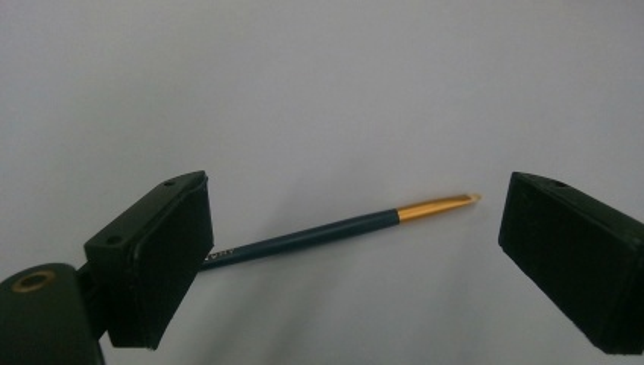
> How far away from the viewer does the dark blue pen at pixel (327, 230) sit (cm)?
14 centimetres
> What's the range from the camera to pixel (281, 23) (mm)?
178 millimetres
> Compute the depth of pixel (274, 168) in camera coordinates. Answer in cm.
16 centimetres
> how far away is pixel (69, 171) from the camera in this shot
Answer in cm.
15 centimetres
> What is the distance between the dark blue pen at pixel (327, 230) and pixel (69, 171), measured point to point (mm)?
122 millimetres
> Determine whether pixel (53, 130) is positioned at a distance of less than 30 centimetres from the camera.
yep
